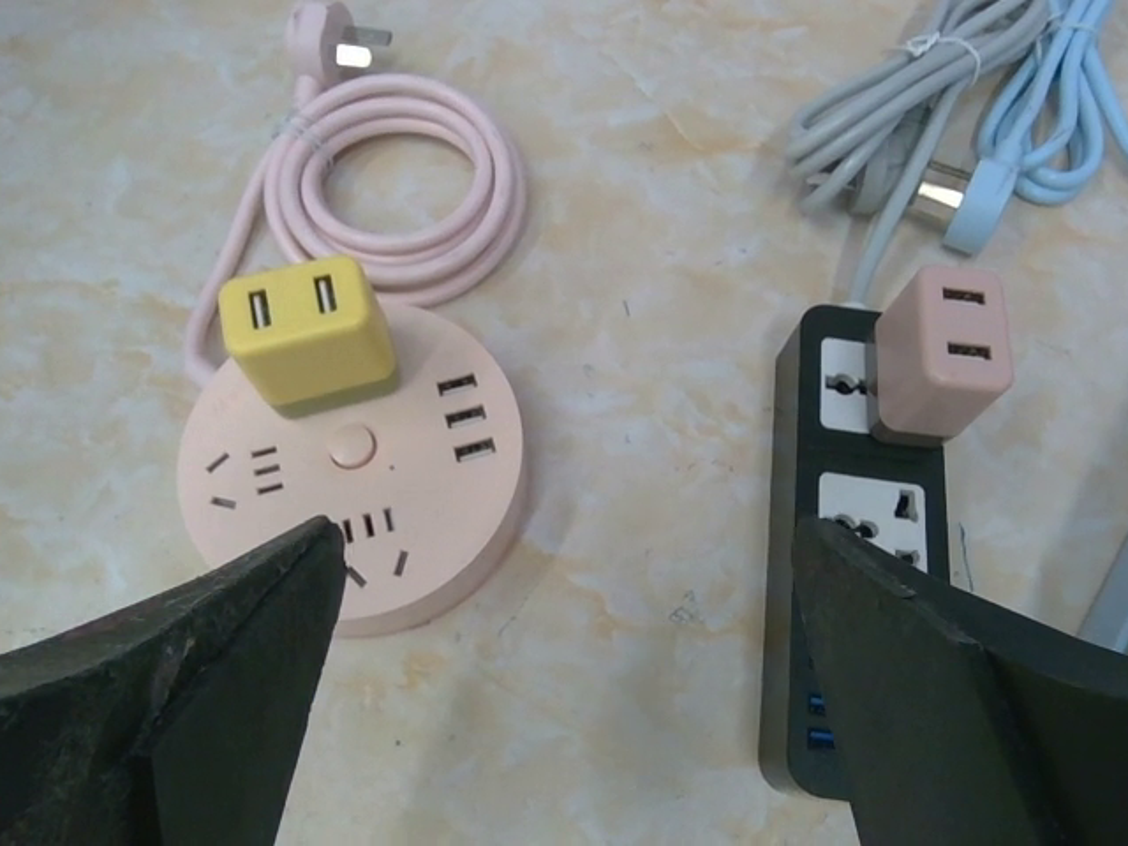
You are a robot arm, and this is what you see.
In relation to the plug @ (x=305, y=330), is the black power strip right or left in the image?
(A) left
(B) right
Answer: (B)
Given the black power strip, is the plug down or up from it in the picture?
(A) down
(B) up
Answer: (B)
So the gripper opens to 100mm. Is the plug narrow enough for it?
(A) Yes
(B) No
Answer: (A)
